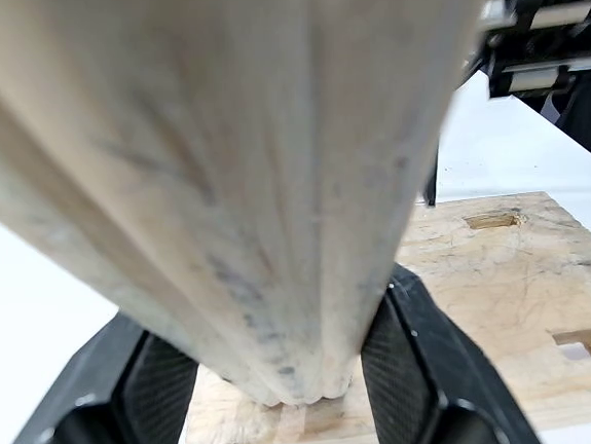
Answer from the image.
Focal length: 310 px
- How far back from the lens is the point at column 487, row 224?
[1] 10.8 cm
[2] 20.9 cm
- [2] 20.9 cm
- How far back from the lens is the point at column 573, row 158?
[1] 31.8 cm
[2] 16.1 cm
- [1] 31.8 cm
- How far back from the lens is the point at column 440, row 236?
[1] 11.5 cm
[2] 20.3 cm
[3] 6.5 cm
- [2] 20.3 cm
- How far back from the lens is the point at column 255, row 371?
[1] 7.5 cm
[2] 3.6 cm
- [1] 7.5 cm
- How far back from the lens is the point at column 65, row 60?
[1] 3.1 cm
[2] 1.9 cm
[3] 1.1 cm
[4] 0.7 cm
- [1] 3.1 cm
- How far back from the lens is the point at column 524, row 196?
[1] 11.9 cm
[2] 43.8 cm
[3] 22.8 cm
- [3] 22.8 cm
